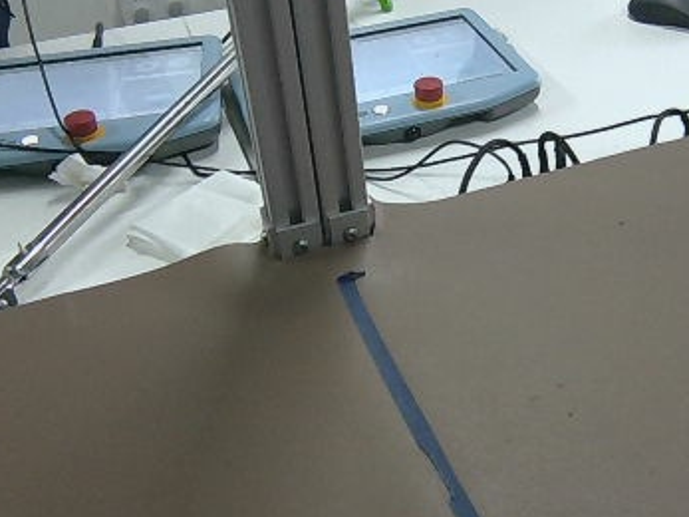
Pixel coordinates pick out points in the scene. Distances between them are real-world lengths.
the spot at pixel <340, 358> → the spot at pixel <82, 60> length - 0.67 m
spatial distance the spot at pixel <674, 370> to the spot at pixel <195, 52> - 0.73 m
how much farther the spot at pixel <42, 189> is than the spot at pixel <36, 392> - 0.37 m
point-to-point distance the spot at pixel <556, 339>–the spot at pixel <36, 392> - 0.28 m
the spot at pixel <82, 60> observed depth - 1.06 m
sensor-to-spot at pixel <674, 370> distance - 0.48 m
